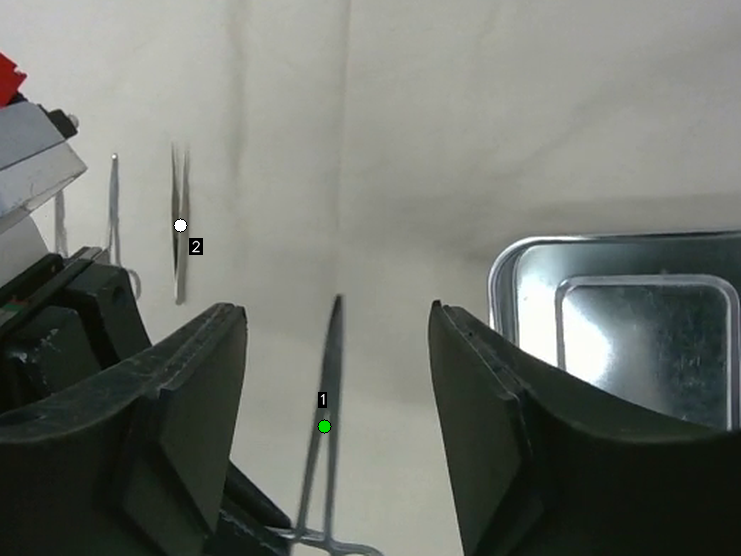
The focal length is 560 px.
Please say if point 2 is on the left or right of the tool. I'm going with left.
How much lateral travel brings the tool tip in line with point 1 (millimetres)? Looks like 7 mm to the left.
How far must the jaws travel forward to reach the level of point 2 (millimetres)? Approx. 218 mm.
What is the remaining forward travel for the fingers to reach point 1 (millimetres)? 83 mm ahead.
